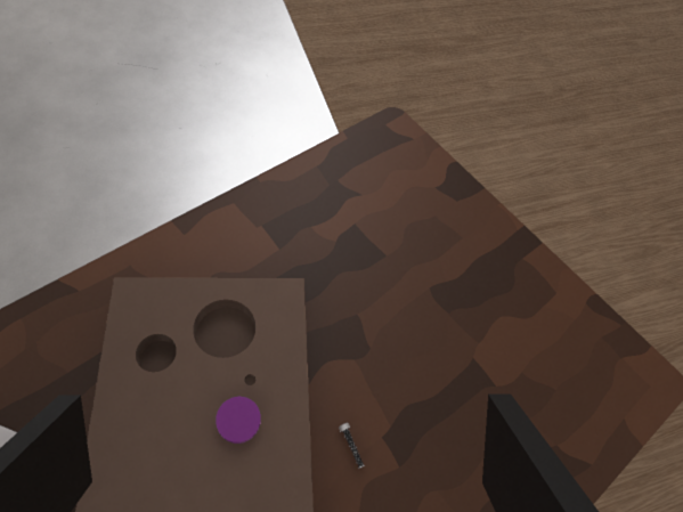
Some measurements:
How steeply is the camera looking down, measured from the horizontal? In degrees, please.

60

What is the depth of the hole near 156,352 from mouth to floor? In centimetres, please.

1.5

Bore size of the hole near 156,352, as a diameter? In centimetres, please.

2.7

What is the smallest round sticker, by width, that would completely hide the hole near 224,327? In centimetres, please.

4.4

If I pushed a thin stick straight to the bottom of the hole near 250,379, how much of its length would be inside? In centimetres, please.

0.4

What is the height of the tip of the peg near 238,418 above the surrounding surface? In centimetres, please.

0.7

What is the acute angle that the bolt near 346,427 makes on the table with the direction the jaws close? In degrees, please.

66

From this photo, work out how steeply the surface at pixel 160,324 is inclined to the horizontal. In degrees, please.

0

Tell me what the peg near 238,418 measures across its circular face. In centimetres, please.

2.9

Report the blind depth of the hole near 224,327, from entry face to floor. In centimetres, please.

1.5

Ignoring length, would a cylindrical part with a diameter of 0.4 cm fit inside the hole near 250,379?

yes

